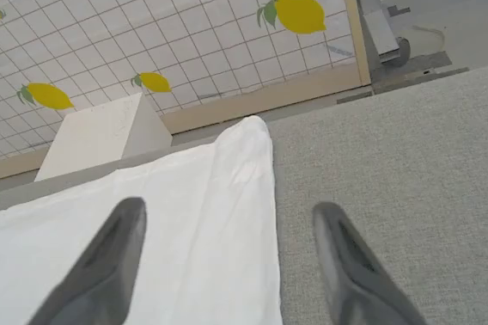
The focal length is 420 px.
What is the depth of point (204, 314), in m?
0.256
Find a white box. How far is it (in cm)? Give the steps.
Pixel: (109, 132)
Opposite edges: (50, 147), (160, 118)
Size in the image = √((160 - 50)² + (147 - 118)²) = 114 px
Real size ≈ 25.6 cm
Depth = focal length × real size / size in the image = 420 × 25.6 / 114 = 94.3 cm
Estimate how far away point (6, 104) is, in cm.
101.4
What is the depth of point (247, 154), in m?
0.342
